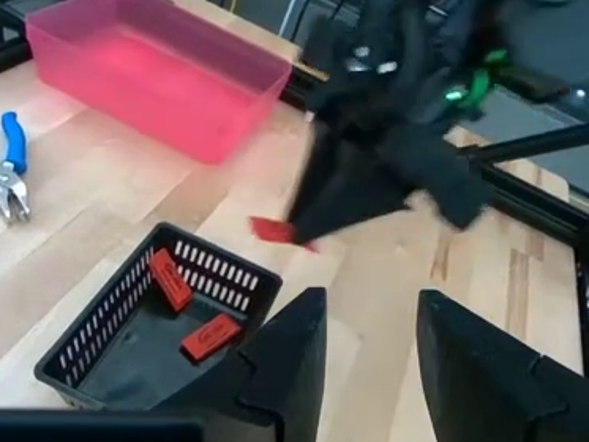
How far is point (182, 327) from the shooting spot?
430mm

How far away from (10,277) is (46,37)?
0.28m

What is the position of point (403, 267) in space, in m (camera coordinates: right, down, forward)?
(0.122, 0.052, 0.564)

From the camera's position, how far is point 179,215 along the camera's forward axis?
1.708ft

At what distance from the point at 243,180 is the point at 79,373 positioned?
28.7 cm

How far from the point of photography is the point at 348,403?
425 millimetres

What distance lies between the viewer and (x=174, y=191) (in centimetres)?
54.2

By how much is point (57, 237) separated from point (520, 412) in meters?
0.46

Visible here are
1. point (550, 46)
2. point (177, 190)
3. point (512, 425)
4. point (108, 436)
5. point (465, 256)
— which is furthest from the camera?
point (465, 256)

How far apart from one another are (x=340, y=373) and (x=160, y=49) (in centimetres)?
51.0

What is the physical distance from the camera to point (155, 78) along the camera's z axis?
0.67 m

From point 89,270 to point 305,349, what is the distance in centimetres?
40.9

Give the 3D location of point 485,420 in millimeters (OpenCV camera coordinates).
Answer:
(27, 28, 70)

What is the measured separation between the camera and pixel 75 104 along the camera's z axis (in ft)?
1.94

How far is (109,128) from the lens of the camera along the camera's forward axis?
58.1cm

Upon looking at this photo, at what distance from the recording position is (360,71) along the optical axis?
287 mm

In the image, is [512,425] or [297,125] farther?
[297,125]

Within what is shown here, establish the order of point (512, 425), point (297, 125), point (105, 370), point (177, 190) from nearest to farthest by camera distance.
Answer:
point (512, 425) < point (105, 370) < point (177, 190) < point (297, 125)

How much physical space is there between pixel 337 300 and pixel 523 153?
0.34 metres

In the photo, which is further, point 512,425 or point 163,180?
point 163,180

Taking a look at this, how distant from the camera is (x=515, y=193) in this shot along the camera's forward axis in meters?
0.72

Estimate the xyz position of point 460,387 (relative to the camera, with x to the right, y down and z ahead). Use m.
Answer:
(0.026, 0.026, 0.079)

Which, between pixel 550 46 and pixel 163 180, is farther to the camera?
pixel 163 180
